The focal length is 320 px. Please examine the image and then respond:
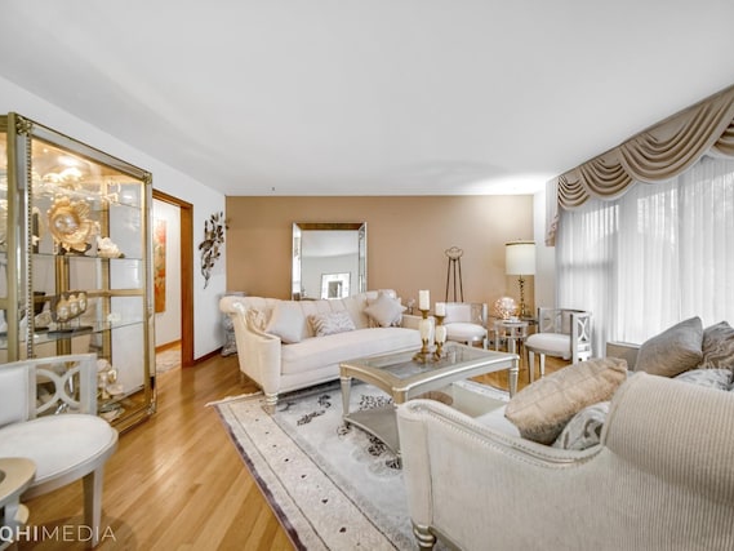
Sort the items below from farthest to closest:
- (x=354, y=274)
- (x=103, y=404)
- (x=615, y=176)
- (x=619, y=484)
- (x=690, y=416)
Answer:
1. (x=354, y=274)
2. (x=615, y=176)
3. (x=103, y=404)
4. (x=619, y=484)
5. (x=690, y=416)

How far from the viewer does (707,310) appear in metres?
2.35

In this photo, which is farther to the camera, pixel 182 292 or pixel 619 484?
pixel 182 292

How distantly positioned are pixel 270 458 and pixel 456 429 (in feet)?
4.67

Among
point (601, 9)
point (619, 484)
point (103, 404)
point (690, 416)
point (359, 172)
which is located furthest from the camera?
point (359, 172)

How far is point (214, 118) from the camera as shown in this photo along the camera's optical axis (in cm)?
252

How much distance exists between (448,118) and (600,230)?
2300 mm

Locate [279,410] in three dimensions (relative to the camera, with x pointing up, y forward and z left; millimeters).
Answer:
(-1108, 2635, 712)

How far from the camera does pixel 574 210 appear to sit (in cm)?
378

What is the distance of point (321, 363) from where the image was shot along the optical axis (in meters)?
2.84

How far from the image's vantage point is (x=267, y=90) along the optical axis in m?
2.14

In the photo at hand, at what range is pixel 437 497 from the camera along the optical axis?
43.7 inches

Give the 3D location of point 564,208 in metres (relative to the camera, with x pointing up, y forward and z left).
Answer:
(0.82, 3.80, -2.42)

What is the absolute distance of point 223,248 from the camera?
487cm

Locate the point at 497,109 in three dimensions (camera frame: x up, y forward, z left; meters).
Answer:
(1.25, 2.34, -0.98)

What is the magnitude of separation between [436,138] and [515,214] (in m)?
2.55

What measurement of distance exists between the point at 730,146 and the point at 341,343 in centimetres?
320

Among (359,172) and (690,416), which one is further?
(359,172)

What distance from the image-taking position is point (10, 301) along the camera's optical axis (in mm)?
1716

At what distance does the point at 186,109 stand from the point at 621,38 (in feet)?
9.06

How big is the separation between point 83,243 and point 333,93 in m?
2.05

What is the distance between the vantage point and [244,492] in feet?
5.46

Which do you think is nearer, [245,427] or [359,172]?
[245,427]
